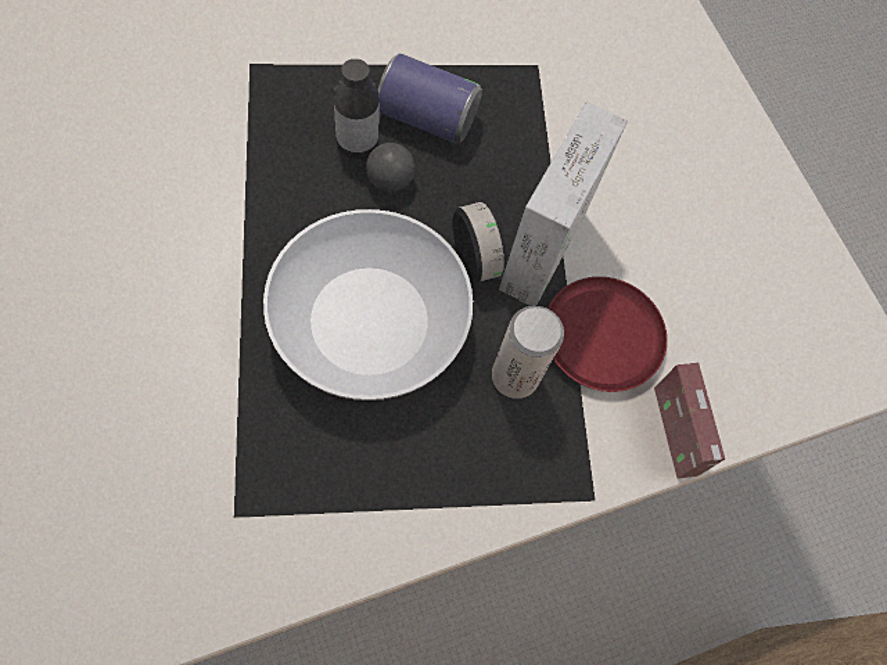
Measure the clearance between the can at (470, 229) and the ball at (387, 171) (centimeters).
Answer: 7.2
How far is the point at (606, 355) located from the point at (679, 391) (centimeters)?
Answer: 10.3
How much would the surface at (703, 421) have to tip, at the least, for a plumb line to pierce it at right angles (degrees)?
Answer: 0
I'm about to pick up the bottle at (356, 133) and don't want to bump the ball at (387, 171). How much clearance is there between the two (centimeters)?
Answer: 1.4
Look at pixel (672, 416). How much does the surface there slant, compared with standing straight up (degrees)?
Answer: 0
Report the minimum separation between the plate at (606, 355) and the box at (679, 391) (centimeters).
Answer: 1.0
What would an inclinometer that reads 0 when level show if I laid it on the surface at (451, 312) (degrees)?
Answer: 48
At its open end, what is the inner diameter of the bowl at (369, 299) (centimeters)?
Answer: 21.1
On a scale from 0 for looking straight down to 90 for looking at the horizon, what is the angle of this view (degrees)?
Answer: 23
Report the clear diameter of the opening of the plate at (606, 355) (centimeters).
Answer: 13.5
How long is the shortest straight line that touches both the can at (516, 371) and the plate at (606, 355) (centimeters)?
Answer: 1.7
